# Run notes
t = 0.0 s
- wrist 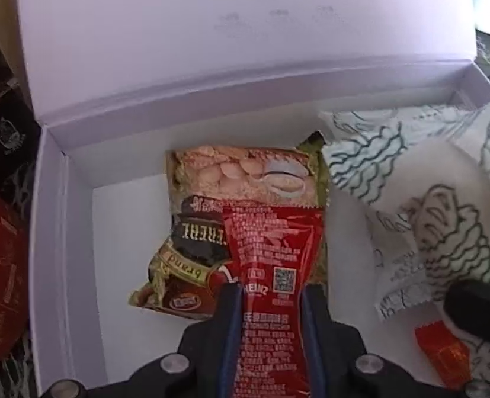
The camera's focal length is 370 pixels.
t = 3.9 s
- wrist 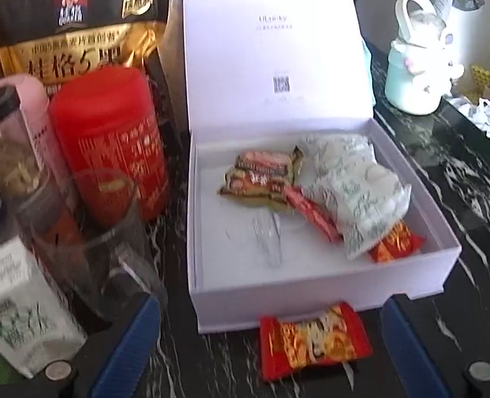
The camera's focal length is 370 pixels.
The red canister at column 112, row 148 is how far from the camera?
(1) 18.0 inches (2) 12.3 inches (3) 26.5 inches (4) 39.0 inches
(2) 12.3 inches
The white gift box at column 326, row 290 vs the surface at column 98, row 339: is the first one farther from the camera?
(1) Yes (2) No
(1) Yes
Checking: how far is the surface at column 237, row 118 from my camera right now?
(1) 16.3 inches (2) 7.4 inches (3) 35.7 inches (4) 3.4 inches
(1) 16.3 inches
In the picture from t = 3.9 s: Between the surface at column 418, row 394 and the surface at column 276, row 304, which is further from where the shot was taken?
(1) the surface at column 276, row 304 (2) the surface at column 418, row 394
(1) the surface at column 276, row 304
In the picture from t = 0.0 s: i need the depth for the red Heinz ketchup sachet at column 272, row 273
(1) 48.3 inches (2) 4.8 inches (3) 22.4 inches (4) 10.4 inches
(2) 4.8 inches
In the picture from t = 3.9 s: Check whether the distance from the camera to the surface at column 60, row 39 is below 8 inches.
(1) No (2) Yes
(1) No
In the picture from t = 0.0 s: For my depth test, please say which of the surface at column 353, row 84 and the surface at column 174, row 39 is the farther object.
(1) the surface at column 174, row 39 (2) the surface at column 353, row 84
(2) the surface at column 353, row 84
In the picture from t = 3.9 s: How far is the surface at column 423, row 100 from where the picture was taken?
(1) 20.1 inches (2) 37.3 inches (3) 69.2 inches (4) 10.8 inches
(1) 20.1 inches
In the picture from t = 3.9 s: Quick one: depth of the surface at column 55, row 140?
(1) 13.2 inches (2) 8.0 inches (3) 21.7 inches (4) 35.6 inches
(1) 13.2 inches
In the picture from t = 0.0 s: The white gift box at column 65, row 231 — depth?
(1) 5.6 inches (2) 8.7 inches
(1) 5.6 inches
